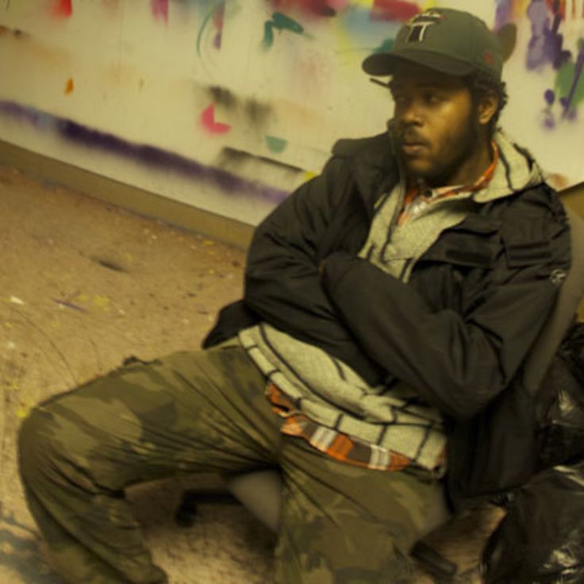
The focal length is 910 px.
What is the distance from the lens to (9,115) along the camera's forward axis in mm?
4645

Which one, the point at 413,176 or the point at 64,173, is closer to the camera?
the point at 413,176

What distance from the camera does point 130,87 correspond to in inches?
168

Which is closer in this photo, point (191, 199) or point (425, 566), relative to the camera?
point (425, 566)

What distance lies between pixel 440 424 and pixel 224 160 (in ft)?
7.60

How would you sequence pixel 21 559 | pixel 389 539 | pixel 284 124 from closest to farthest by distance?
pixel 389 539, pixel 21 559, pixel 284 124

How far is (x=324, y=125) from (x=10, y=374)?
1.66 meters

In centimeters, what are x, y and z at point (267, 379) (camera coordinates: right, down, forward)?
(-6, 22, 224)

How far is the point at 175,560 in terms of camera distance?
249cm

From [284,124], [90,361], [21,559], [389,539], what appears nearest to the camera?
[389,539]

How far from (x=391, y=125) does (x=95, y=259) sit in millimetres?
2086

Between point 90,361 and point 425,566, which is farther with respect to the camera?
point 90,361

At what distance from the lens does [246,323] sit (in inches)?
93.0

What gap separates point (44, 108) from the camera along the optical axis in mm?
4523

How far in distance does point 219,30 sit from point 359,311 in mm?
2259

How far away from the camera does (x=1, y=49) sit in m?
4.55

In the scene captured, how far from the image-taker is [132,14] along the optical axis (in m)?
4.12

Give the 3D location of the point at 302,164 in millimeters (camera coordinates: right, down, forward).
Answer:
(47, -556, 3977)

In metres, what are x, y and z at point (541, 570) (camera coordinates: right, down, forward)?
(0.56, 0.63, 2.04)

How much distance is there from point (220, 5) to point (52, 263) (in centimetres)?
131

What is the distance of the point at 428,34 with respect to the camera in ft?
6.83

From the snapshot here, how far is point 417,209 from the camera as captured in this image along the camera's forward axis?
2207 mm

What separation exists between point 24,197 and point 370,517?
9.90ft
